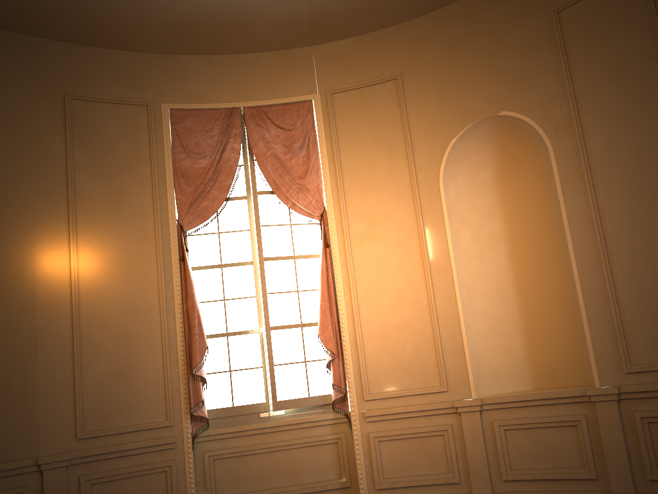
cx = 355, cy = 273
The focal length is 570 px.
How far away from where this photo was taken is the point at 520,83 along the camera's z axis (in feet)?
15.1

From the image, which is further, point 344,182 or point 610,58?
point 344,182

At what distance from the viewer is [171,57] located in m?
5.21

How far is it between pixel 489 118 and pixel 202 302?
116 inches

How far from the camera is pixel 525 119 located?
4.55 metres

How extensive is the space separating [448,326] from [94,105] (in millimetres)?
3529

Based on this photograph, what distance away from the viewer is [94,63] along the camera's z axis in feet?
16.2

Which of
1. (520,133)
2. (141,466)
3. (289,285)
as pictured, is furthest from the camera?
(289,285)

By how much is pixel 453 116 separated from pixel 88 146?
3.09m

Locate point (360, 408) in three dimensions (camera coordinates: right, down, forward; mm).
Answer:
(46, 1131, 4762)

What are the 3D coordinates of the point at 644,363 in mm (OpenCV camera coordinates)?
(1973, 612, 3892)

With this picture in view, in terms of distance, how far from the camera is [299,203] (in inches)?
199

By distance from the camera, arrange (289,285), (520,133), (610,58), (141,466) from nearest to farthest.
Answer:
(610,58) → (141,466) → (520,133) → (289,285)

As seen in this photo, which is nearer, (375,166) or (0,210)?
(0,210)

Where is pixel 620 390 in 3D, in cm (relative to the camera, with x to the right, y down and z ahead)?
(184, 81, 395)

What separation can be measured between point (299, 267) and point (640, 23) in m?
3.25

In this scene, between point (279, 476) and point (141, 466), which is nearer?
point (141, 466)

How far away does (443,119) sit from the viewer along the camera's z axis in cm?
491

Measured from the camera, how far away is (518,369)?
4.81 metres

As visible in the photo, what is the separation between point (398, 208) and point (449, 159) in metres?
0.60

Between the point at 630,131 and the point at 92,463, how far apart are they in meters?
4.62

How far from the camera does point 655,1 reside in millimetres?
3892

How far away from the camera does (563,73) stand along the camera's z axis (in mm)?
4351
